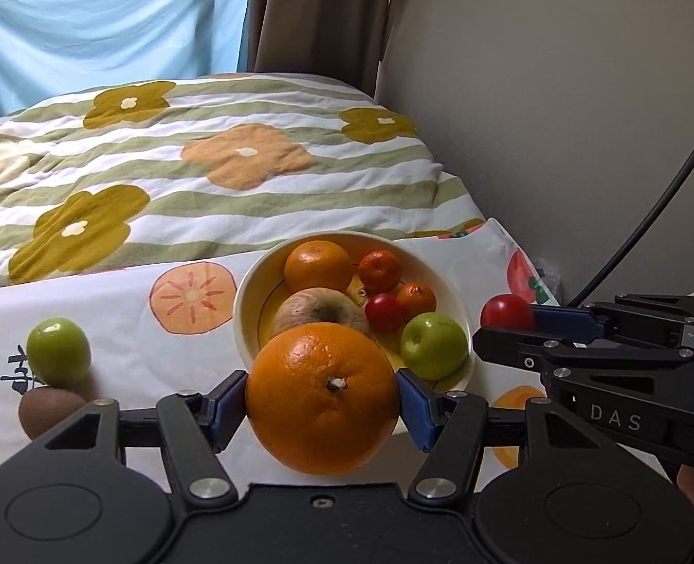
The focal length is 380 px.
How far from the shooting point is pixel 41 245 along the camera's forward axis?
54.0 cm

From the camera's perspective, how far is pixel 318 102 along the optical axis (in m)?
1.07

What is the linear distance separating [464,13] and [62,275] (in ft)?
3.92

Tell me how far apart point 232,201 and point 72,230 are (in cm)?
31.8

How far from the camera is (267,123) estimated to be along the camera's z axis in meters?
0.93

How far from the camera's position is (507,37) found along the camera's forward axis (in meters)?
0.80

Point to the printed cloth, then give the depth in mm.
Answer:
(123, 324), 291 mm

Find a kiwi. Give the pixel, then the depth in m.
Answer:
(49, 409), 0.195 m

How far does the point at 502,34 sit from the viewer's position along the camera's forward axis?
80.6 centimetres

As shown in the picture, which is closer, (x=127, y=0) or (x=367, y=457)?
(x=367, y=457)

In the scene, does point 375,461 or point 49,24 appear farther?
point 49,24

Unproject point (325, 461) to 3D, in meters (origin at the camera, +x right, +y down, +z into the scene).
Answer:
(-0.007, 0.061, 0.120)

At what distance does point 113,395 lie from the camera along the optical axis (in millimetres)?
249

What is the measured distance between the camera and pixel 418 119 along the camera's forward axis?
1.24 metres

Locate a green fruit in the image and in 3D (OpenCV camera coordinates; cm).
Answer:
(58, 351), at (-21.0, 5.0, 21.8)

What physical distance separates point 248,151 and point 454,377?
72.2 centimetres

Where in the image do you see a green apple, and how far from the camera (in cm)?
(434, 345), 28.5 cm

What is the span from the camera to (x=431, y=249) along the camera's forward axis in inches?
17.18

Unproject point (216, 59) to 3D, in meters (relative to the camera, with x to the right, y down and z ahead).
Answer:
(-0.512, -0.905, 1.300)

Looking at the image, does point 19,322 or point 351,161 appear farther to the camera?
point 351,161

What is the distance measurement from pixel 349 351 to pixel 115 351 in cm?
24.2
